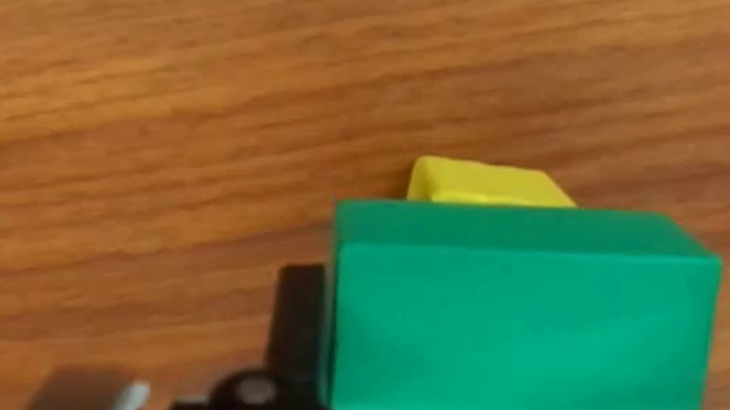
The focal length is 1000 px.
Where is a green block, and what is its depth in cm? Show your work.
Pixel: (520, 328)
Edges: (333, 307), (712, 322)
Span in the image = √((712 − 333)² + (322 − 307)²) = 379 px
Physical span ≈ 5.8 cm
Depth = focal length × physical span / span in the image = 1000 × 5.8 / 379 = 15.3 cm
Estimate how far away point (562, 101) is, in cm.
21.2
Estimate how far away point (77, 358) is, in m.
0.22
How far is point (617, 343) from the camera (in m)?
0.15
